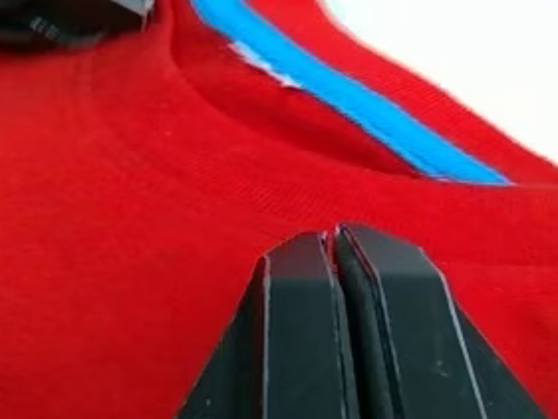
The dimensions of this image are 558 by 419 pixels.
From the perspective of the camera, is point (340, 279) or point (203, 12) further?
point (203, 12)

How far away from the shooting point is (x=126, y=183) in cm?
13.6

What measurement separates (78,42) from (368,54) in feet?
0.22

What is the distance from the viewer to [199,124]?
148 millimetres

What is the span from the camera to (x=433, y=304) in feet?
0.23

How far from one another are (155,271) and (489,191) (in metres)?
0.05

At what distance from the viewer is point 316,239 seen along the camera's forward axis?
0.09 meters

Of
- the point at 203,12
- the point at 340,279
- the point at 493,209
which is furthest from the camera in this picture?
the point at 203,12

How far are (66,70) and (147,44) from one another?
0.062 feet

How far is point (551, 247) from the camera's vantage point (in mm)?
113

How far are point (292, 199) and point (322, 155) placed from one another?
1.5 centimetres

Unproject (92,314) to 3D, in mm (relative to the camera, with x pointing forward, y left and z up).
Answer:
(114, 27, -15)

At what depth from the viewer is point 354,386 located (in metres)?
0.07

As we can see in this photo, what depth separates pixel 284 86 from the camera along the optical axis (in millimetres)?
156

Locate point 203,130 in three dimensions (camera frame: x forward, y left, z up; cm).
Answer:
(14.7, 1.4, 1.5)

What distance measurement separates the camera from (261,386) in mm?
64

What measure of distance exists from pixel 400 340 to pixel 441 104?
9.1cm

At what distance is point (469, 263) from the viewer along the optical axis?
115mm

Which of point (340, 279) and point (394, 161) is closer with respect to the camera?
point (340, 279)

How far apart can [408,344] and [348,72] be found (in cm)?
10.3

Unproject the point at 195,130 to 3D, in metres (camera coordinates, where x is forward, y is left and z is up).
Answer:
(0.147, 0.016, 0.015)

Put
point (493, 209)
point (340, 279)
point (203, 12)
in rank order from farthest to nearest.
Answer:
point (203, 12) > point (493, 209) > point (340, 279)
